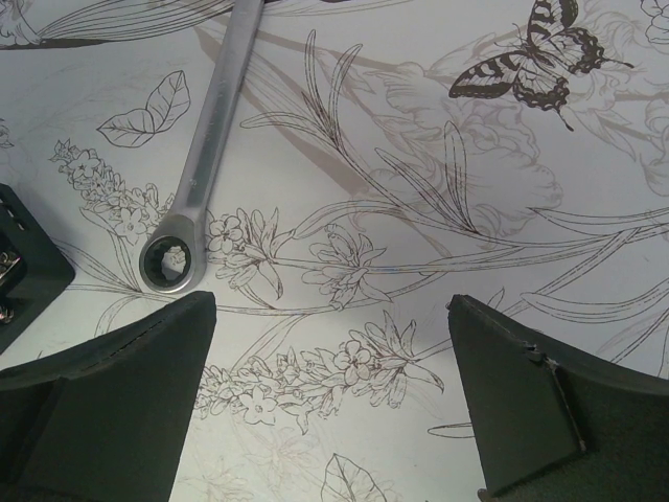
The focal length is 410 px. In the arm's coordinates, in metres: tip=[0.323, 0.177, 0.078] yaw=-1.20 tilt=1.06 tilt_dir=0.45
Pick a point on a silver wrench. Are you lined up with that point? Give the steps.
Silver wrench: pixel (180, 229)
Where the gripper would land if lowered vertically: (347, 311)
Error right in the image ≈ -0.092 m
Error up in the image ≈ 0.045 m
Image right, in the arm's axes = (cos(yaw), sin(yaw)) = (cos(-1.20), sin(-1.20)) = (0.362, -0.932)
Image up, in the arm's axes = (-sin(yaw), cos(yaw)) = (0.932, 0.362)
Move = error right · image right + error up · image up = -0.092 · (0.362, -0.932) + 0.045 · (0.932, 0.362) = (0.009, 0.102) m
Target = tip + move = (0.323, 0.177) + (0.009, 0.102) = (0.332, 0.279) m
Length of the move = √(0.009² + 0.102²) = 0.102 m
Lined up (within 0.02 m)? 0.102 ≥ 0.02, so no
